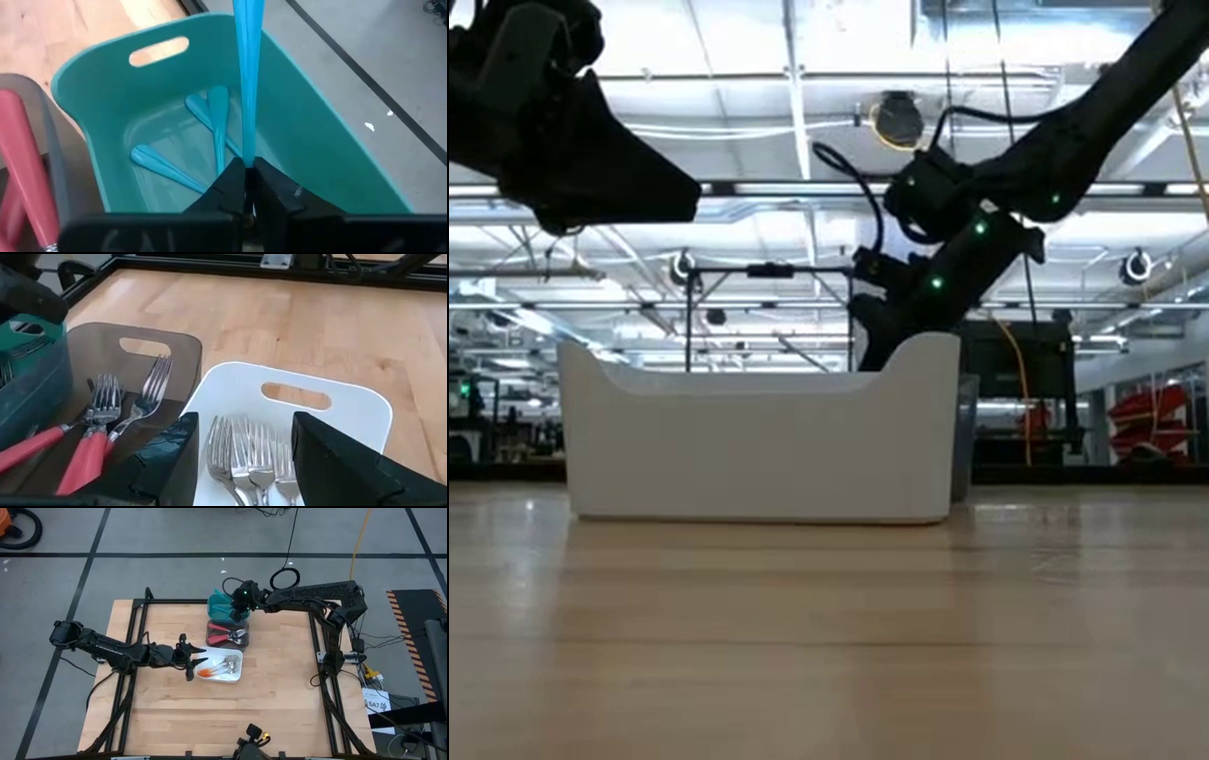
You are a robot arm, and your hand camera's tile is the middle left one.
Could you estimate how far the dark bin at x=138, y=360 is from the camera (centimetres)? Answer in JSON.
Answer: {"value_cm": 34.7}
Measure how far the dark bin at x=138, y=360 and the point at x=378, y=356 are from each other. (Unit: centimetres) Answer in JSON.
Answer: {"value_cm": 28.9}
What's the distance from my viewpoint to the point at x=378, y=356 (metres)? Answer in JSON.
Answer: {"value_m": 0.418}
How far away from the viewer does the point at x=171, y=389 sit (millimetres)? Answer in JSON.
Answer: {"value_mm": 329}
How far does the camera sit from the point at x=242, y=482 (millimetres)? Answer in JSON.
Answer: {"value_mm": 275}
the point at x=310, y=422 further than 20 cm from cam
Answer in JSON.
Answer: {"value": false}
